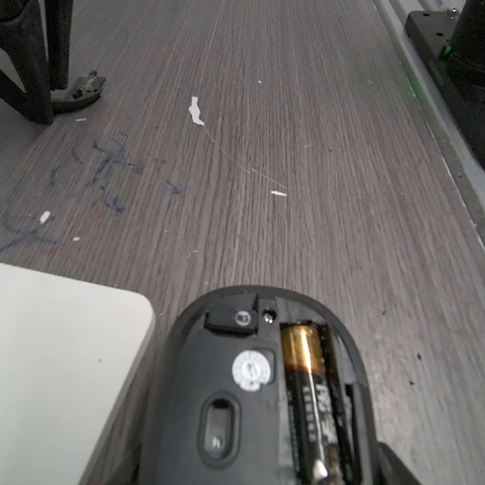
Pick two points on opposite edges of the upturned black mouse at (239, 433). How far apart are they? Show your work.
Physical size: about 5.7 cm
Edges: (142, 433), (375, 433)
Size in pixels = 375 - 142 = 233 px
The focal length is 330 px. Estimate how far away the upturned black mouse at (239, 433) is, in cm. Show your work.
Distance = focal length * physical size / size in pixels = 330 * 5.7 / 233 = 8.1 cm
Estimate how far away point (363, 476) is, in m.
0.07
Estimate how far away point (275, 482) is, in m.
0.07
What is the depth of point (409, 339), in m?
0.12
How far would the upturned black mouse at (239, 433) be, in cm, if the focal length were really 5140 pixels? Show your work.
Distance = focal length * physical size / size in pixels = 5140 * 5.7 / 233 = 125.7 cm
